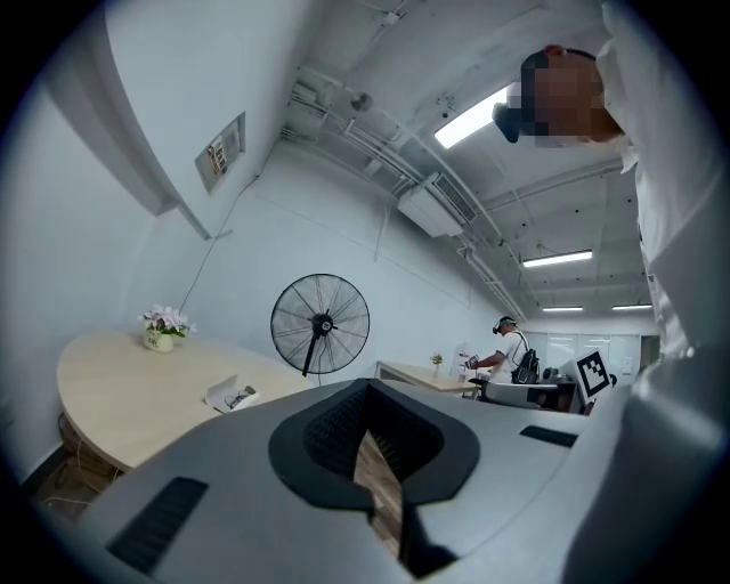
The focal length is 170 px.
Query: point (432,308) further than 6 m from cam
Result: no
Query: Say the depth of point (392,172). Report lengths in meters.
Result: Somewhere near 2.073 m.
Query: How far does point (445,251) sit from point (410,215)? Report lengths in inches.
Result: Close to 45.7 in.
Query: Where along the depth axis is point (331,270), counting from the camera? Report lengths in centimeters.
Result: 201.4 cm from the camera.
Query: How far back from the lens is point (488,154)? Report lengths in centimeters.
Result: 155.2 cm.
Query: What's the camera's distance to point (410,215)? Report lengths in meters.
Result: Maybe 2.412 m.
